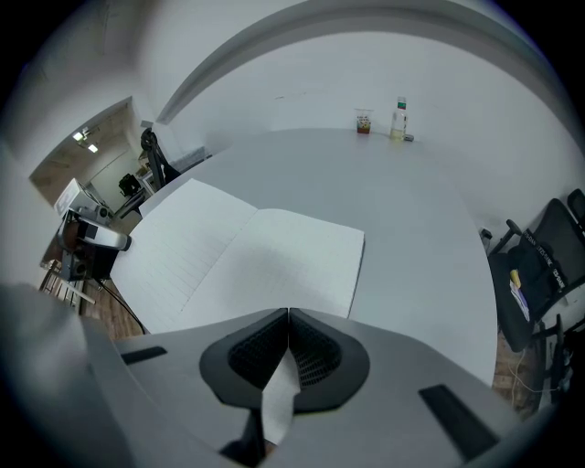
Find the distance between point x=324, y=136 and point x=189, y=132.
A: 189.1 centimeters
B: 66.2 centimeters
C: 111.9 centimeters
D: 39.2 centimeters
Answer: A
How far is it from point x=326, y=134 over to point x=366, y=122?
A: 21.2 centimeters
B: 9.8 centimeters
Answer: A
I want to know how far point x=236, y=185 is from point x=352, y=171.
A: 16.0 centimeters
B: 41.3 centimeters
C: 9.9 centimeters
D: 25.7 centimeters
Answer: D
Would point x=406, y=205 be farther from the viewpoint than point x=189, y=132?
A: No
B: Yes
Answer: A
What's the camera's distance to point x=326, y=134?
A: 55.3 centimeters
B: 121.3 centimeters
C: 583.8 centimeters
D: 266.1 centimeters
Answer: A
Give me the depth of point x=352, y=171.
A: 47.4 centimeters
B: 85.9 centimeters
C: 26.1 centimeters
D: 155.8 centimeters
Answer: C
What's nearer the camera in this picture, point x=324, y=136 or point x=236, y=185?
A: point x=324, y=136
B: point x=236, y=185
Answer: B
